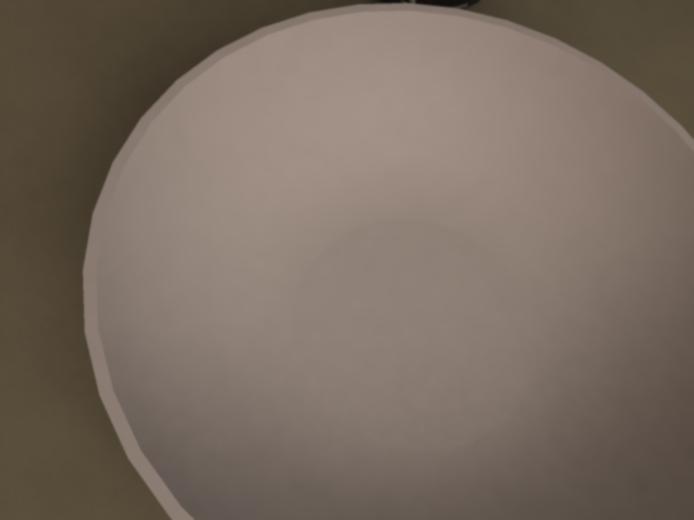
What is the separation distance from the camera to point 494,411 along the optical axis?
0.23m

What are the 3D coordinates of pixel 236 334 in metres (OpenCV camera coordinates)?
(-0.031, 0.021, 0.225)

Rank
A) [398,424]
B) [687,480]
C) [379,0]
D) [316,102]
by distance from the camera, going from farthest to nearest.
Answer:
1. [379,0]
2. [316,102]
3. [398,424]
4. [687,480]

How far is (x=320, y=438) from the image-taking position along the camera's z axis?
0.22 m

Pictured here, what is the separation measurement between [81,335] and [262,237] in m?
0.06

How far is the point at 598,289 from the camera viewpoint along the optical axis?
0.24 metres

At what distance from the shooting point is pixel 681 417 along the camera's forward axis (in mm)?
214

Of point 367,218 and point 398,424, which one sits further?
point 367,218

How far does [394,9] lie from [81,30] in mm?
112

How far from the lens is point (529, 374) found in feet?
0.77

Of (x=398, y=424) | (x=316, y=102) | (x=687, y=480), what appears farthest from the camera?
(x=316, y=102)

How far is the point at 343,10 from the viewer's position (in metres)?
0.24

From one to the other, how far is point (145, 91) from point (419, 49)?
93 millimetres

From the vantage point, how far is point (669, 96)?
0.30 metres

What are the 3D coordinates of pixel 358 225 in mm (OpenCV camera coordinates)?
(4, -11, 251)

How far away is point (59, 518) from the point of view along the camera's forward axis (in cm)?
20.3

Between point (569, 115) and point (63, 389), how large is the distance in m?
0.17

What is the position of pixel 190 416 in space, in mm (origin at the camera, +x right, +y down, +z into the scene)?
(-39, 39, 198)

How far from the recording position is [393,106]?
0.25 m

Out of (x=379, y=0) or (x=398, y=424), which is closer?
(x=398, y=424)

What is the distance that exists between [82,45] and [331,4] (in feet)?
0.30

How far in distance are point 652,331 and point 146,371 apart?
5.64 inches
